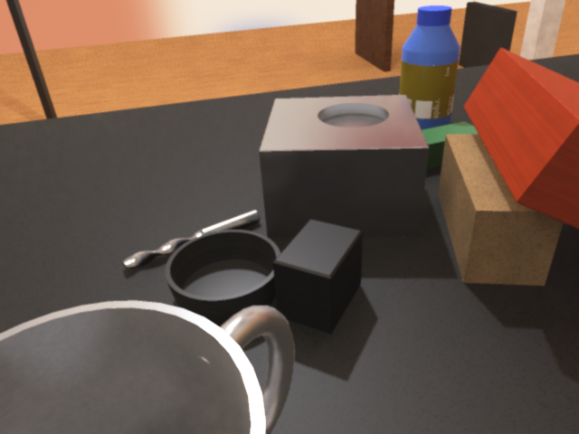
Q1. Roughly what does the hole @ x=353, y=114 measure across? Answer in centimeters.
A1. approximately 5.1 centimeters

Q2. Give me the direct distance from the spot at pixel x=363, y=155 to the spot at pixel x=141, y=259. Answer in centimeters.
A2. approximately 15.5 centimeters

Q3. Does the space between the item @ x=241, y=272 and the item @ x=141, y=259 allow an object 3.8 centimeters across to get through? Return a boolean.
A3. false

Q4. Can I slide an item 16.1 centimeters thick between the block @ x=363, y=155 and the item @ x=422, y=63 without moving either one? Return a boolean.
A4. false

